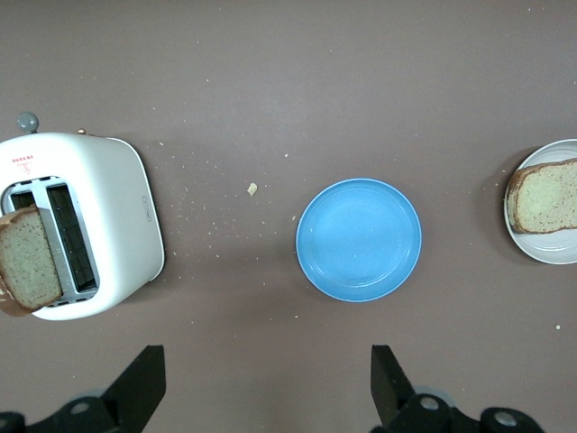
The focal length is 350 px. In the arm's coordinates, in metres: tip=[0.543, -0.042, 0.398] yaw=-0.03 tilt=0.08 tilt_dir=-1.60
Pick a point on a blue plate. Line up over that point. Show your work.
Blue plate: at (359, 238)
Spot straight below the gripper: (285, 215)
Offset right in the picture ≈ 0.119 m
Offset up in the picture ≈ -0.037 m
Picture right, in the arm's axes = (cos(yaw), sin(yaw)) = (cos(-0.03), sin(-0.03)) = (1.000, -0.030)
Picture up, in the arm's axes = (-sin(yaw), cos(yaw)) = (0.030, 1.000)
Move = offset right × picture right + offset up × picture up = 0.119 × (1.000, -0.030) + (-0.037) × (0.030, 1.000) = (0.118, -0.041) m
Goal = tip + move = (0.543, -0.042) + (0.118, -0.041) = (0.661, -0.083) m
Distance to move = √(0.118² + (-0.041)²) = 0.125 m
Lined up before moving (within 0.02 m)? 0.125 ≥ 0.02, so no
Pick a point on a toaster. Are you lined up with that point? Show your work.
Toaster: at (85, 180)
Spot straight below the gripper: (285, 215)
Offset right in the picture ≈ -0.222 m
Offset up in the picture ≈ 0.070 m
Picture right, in the arm's axes = (cos(yaw), sin(yaw)) = (cos(-0.03), sin(-0.03)) = (1.000, -0.030)
Picture up, in the arm's axes = (-sin(yaw), cos(yaw)) = (0.030, 1.000)
Move = offset right × picture right + offset up × picture up = -0.222 × (1.000, -0.030) + 0.070 × (0.030, 1.000) = (-0.220, 0.077) m
Goal = tip + move = (0.543, -0.042) + (-0.220, 0.077) = (0.323, 0.035) m
Distance to move = √((-0.220)² + 0.077²) = 0.233 m
Lined up (within 0.02 m)? 0.233 ≥ 0.02, so no
